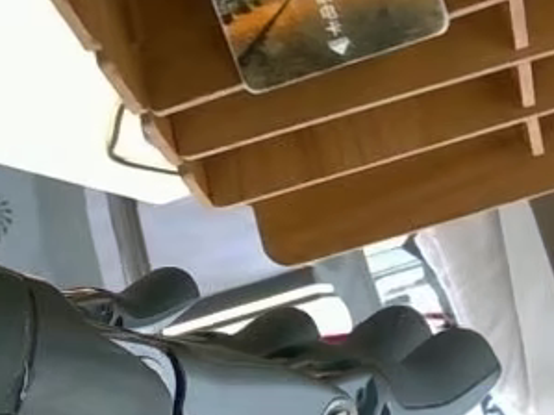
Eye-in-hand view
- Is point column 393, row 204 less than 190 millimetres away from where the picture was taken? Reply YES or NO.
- NO
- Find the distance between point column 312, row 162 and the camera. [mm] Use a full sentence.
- Point column 312, row 162 sits 249 millimetres from the camera.
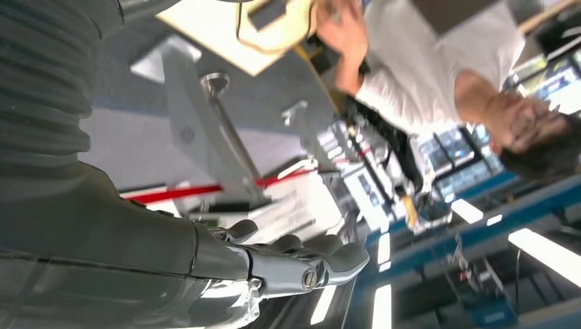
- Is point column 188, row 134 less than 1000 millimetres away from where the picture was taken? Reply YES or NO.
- NO
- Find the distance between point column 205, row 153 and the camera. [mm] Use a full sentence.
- Point column 205, row 153 sits 1570 millimetres from the camera.
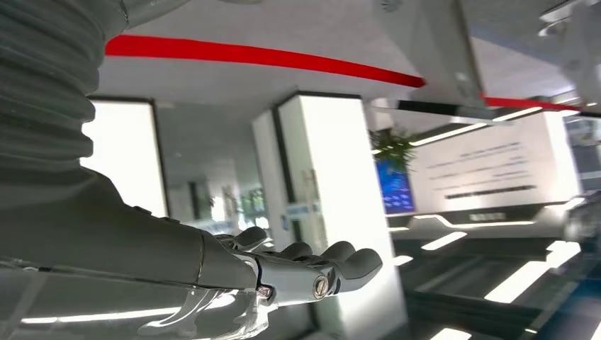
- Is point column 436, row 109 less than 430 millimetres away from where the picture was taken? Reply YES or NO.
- NO
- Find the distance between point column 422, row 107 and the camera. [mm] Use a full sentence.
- Point column 422, row 107 sits 1046 millimetres from the camera.
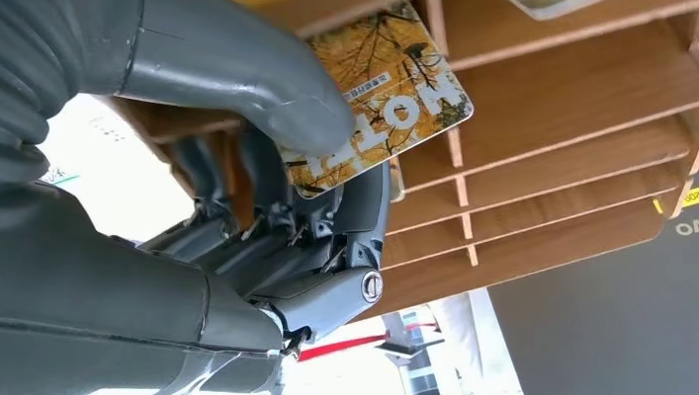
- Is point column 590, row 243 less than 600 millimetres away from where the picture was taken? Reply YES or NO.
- YES
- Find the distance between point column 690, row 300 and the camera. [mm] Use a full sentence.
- Point column 690, row 300 sits 300 millimetres from the camera.
